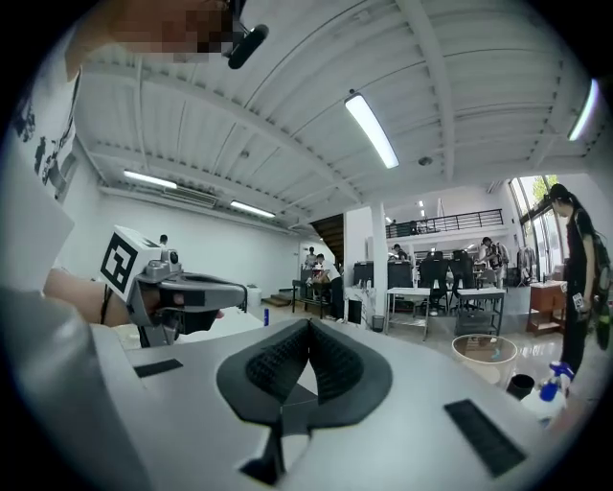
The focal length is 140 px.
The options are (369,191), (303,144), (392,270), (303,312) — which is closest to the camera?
(303,144)

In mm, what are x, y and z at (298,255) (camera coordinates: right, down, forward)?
(-451, 488, 6443)

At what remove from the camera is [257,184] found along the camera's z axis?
3274mm

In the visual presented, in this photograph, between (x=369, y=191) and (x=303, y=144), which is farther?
(x=369, y=191)

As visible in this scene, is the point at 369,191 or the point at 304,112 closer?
the point at 304,112

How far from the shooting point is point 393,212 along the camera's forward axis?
311.38 inches

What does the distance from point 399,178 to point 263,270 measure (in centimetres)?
518.0

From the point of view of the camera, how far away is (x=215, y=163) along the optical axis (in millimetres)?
2438

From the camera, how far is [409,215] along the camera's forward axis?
25.425 feet

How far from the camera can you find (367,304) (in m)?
2.56

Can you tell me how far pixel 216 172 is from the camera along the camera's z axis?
8.867 ft

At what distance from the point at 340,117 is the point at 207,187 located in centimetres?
354.2

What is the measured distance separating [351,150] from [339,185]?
79.5 centimetres

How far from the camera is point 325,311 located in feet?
12.97

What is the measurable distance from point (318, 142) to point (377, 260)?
2.57m

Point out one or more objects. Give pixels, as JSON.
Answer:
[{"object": "bottle", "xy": [552, 384]}]

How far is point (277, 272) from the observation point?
18.877 ft

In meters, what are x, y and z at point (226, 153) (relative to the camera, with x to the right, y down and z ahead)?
(-1.514, -1.678, 2.217)
